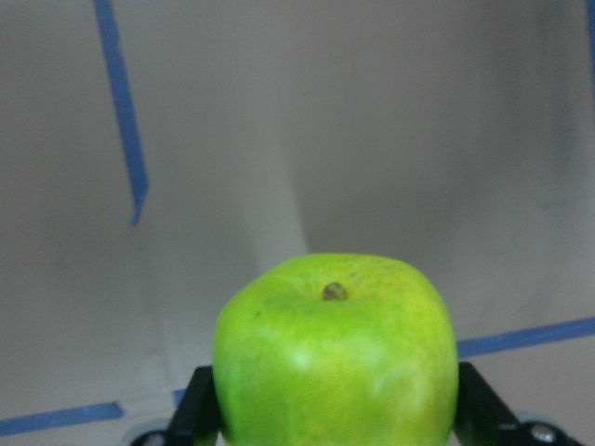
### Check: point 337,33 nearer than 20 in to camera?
yes

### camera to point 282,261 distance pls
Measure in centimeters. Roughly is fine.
25

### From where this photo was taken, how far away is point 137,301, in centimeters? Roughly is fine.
25

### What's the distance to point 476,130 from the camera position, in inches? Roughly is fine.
9

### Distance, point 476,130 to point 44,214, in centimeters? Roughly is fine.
25

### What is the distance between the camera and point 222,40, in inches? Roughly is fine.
9

